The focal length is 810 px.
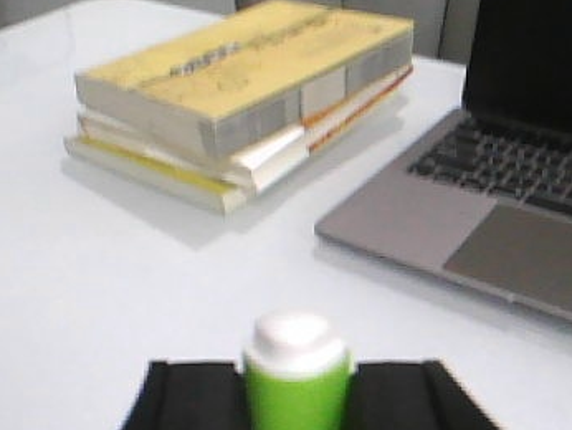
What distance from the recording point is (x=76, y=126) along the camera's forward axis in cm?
63.8

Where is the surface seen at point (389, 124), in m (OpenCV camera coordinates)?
(0.080, -0.070, 0.627)

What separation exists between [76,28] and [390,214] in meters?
0.47

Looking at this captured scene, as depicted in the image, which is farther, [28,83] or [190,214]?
[28,83]

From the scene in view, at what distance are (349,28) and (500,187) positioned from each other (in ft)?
0.58

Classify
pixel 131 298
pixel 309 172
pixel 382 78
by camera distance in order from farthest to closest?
pixel 382 78 → pixel 309 172 → pixel 131 298

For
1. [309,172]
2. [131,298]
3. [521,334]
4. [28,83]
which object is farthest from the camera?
[28,83]

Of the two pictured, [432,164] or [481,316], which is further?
[432,164]

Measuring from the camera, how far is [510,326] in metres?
0.42

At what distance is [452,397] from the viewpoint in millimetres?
106

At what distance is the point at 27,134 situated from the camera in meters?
0.63

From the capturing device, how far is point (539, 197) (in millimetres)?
512

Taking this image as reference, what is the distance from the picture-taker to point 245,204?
1.738ft

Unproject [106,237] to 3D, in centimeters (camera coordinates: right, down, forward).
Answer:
(-11.1, 1.4, 50.3)

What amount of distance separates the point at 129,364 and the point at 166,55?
26.3 centimetres

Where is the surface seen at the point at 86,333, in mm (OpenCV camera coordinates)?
(-104, 62, 427)

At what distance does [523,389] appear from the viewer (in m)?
0.39

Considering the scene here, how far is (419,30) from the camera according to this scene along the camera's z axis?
3.393 feet

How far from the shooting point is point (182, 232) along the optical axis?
506 mm

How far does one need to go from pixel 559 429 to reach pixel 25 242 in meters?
0.32

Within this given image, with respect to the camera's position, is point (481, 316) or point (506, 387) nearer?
point (506, 387)

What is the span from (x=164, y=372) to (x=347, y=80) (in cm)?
47.9

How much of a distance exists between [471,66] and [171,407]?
550 mm
